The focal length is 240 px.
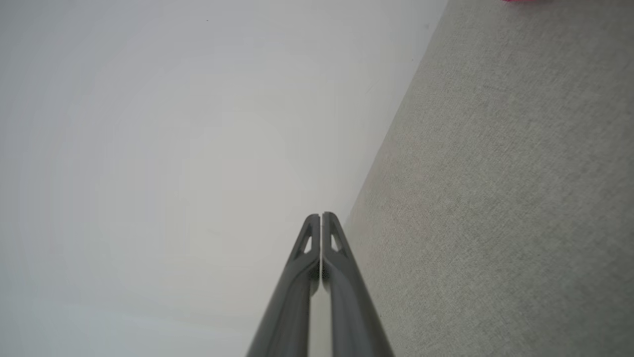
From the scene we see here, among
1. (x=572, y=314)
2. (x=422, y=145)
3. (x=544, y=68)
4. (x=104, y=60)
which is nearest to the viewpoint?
(x=572, y=314)

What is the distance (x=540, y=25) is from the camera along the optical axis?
167 millimetres

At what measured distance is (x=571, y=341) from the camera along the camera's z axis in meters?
0.114

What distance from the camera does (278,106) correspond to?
550 mm

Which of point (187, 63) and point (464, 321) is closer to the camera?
point (464, 321)

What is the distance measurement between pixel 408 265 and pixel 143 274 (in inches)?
30.94

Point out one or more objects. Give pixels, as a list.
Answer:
- garment (525, 0)

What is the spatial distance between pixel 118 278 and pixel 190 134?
52.1cm

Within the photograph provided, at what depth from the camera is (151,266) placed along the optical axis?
2.289 ft

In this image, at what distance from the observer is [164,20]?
1.473 ft

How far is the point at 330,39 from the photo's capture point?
0.503m

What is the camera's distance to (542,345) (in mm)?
125

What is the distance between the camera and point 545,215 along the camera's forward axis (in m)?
0.138

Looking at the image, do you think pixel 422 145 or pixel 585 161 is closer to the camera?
pixel 585 161

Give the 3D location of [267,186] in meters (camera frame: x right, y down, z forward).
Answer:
(-0.128, 0.022, 0.634)

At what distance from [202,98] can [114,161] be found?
0.863ft

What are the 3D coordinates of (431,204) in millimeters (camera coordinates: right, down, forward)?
(109, 25, 235)

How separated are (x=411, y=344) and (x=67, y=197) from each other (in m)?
0.795
